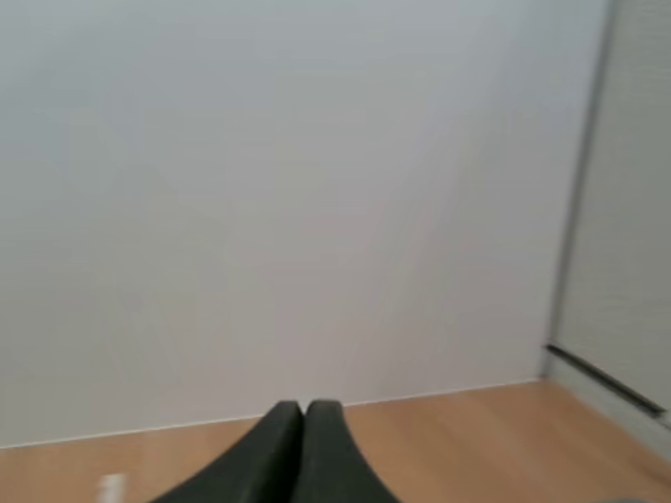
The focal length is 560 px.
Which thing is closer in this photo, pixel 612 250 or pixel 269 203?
pixel 269 203

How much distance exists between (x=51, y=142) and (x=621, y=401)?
0.525 meters

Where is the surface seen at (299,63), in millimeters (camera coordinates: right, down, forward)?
(-26, -141, 428)

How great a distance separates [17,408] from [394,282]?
0.329 m

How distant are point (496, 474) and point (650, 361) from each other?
17.3 centimetres

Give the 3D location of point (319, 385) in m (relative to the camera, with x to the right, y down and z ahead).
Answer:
(-0.014, 0.126, 0.519)

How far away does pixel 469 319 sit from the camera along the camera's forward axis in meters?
0.540

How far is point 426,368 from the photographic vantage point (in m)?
0.544

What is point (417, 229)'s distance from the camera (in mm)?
498

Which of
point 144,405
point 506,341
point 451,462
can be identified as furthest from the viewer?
point 506,341

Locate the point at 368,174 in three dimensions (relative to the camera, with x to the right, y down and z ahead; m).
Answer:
(0.028, -0.064, 0.471)

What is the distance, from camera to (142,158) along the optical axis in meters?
0.424

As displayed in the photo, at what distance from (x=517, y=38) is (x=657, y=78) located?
11.7 centimetres

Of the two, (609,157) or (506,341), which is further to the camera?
(506,341)

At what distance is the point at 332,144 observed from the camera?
1.495ft

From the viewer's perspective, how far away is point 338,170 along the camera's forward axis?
464 millimetres

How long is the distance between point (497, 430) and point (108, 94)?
0.419 m

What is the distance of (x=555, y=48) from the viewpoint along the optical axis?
1.529ft

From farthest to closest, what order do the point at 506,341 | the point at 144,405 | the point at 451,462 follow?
the point at 506,341, the point at 144,405, the point at 451,462

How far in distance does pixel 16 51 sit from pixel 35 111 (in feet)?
0.128

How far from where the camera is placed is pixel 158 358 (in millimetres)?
474

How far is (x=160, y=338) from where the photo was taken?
470 mm

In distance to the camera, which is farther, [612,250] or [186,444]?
[612,250]
